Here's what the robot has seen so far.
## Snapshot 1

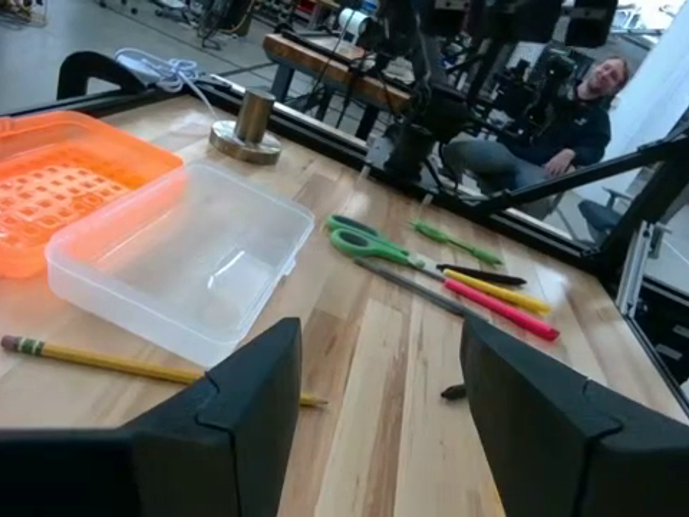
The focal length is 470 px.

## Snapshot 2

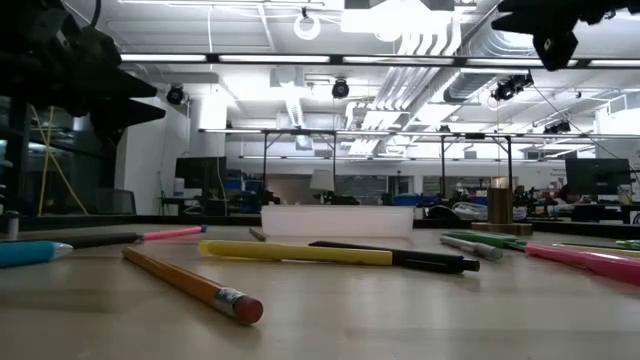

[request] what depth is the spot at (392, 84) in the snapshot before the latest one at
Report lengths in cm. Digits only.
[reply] 178.8
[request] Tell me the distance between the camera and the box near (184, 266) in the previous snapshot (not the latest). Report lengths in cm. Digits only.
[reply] 37.1
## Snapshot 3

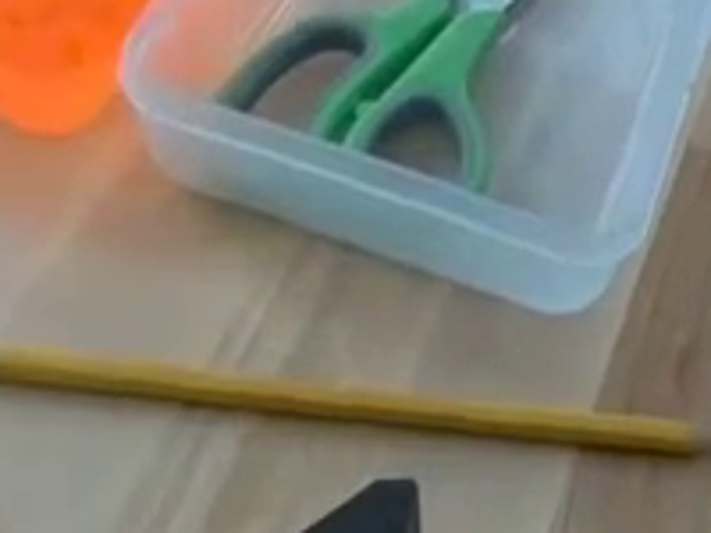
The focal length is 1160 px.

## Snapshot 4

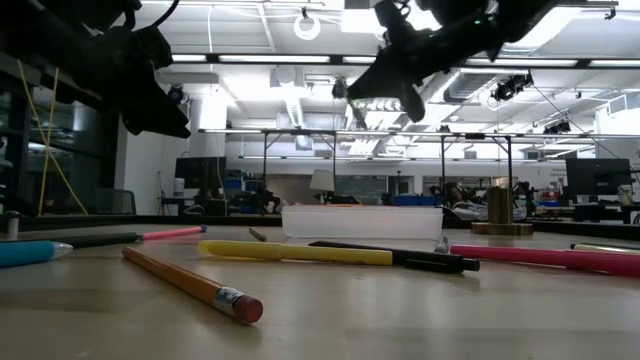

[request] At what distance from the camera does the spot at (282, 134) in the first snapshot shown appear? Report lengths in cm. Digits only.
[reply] 74.7
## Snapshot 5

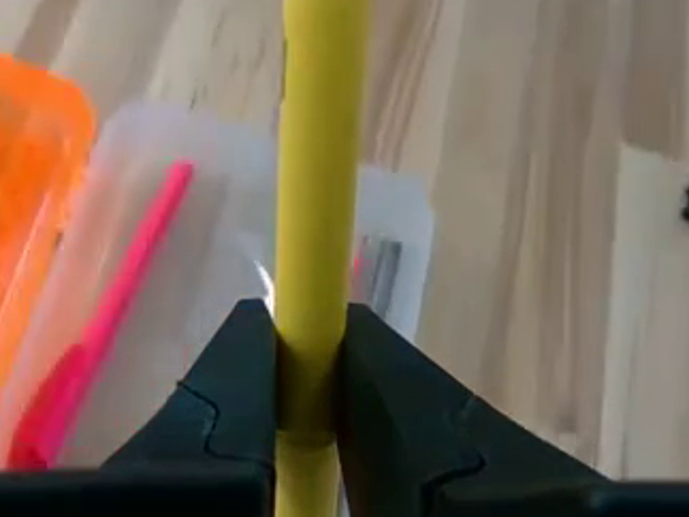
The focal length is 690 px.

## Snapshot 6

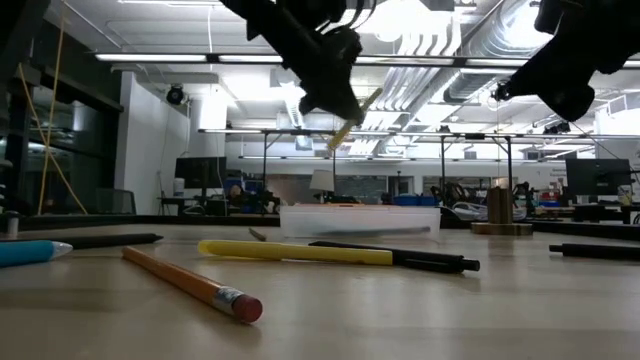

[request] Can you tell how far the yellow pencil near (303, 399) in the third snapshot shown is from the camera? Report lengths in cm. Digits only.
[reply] 26.6
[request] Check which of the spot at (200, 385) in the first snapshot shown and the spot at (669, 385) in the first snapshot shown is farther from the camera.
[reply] spot at (669, 385) in the first snapshot shown
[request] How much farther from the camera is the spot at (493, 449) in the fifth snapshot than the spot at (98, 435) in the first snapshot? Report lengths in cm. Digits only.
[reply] 3.2
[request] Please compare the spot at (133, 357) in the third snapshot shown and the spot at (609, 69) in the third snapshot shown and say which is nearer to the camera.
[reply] spot at (133, 357) in the third snapshot shown
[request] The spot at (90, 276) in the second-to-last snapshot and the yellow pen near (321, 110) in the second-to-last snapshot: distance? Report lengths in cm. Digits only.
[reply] 20.5
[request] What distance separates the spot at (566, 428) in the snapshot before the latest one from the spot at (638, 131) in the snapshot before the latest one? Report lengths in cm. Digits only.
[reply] 15.4
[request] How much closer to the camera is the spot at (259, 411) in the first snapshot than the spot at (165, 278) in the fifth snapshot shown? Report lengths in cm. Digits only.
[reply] 20.1
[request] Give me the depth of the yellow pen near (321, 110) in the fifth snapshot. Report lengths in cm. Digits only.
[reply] 7.8
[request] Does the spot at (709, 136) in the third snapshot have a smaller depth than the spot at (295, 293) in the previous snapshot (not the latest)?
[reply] Nope
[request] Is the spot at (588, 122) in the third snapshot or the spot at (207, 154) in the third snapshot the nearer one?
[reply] spot at (207, 154) in the third snapshot
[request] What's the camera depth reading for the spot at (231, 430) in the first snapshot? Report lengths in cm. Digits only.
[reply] 5.9
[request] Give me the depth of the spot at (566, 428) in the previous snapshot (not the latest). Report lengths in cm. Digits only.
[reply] 29.9
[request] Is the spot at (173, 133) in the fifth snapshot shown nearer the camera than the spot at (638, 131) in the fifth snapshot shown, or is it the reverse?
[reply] spot at (173, 133) in the fifth snapshot shown
